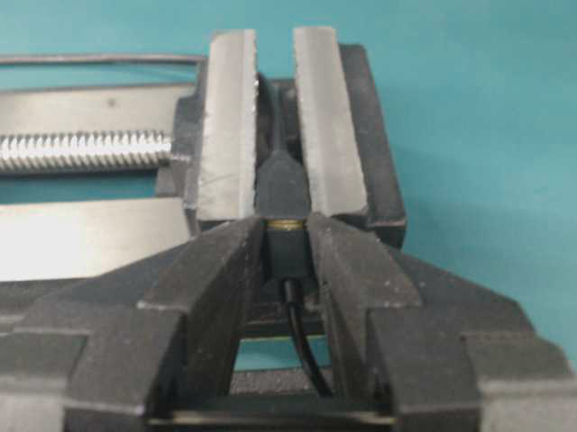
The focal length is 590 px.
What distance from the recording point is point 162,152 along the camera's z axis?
0.22 m

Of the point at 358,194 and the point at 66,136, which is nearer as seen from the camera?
the point at 358,194

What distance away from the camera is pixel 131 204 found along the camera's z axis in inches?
8.50

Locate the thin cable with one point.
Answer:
(301, 342)

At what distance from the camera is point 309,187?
0.620 ft

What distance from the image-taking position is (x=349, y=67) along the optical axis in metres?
0.25

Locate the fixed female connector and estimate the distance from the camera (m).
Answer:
[284, 184], 0.188 m

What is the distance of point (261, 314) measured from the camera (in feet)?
0.69

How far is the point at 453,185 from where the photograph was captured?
0.906 feet

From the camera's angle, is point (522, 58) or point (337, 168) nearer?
point (337, 168)

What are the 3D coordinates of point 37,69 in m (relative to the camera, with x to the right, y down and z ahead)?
(-0.142, -0.089, 0.337)

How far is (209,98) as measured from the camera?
0.718ft

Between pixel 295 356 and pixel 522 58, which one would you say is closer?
pixel 295 356

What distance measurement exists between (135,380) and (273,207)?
112 mm

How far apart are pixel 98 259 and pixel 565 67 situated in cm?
29.6

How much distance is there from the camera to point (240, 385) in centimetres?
19.1

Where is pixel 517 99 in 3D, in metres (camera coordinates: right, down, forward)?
(0.130, -0.070, 0.327)

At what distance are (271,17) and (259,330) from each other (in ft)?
0.80

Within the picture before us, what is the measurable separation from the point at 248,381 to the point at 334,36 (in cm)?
14.7
